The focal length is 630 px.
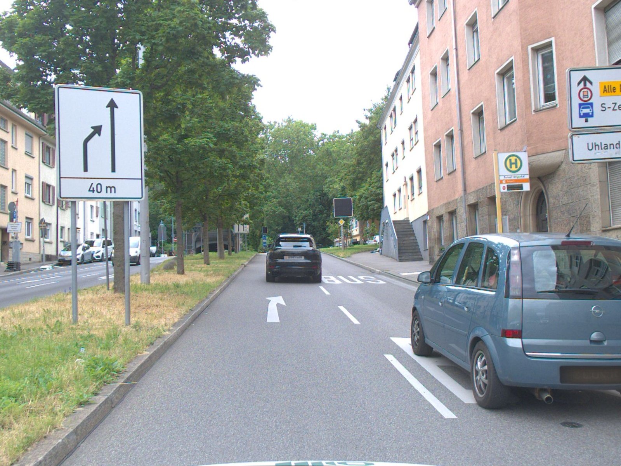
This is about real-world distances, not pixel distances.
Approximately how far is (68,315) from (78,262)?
38202 millimetres

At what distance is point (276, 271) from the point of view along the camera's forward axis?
2099 cm

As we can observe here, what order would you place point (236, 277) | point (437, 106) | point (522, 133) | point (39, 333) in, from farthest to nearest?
point (437, 106) > point (236, 277) > point (522, 133) > point (39, 333)

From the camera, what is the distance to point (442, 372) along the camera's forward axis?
7269 millimetres

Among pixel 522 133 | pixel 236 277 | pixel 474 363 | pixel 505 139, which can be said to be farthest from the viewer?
pixel 236 277

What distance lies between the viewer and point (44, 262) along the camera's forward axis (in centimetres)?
4441

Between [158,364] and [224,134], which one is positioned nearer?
[158,364]

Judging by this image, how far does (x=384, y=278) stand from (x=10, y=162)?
29.9 m

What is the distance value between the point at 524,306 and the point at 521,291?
188mm

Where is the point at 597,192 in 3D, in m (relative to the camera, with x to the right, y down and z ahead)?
(6.19, -0.83, 13.71)

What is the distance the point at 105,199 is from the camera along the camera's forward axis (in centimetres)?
925

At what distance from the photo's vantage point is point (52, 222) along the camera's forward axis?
165ft

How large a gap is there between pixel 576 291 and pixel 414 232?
107 ft

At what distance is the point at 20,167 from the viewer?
145 feet

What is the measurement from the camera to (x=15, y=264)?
37.9 metres

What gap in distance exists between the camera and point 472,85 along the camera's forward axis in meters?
21.8

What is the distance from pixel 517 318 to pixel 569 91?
6.67 m

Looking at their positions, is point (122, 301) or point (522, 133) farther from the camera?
point (522, 133)

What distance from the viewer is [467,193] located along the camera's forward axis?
2278 cm

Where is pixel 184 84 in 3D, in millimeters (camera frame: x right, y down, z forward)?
(-2807, -3155, 13846)

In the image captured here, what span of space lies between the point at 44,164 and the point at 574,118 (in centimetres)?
4590

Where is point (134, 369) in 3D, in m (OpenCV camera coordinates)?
(-1.87, 1.38, 6.61)

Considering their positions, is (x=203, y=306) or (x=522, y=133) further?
(x=522, y=133)
